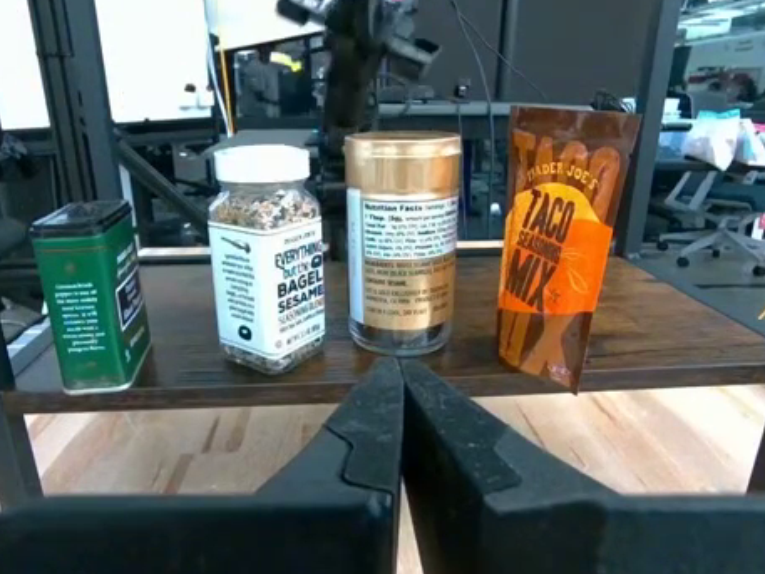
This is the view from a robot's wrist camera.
Question: Moving sideways, through which edge could the taco mix pouch seen at (564, 238) leave the frame after the shorter trip: right or left?
Answer: Right.

Question: If paper is unrolled rightward across the image from beyond both, which of the white-capped bagel seasoning jar seen at (266, 258) or the gold-lidded jar seen at (400, 238) vanishes under it second?
Answer: The gold-lidded jar.

Question: After a left-right flip of the image, is the taco mix pouch seen at (564, 238) to the right or left of the gold-lidded jar seen at (400, 238)?
Answer: Left.

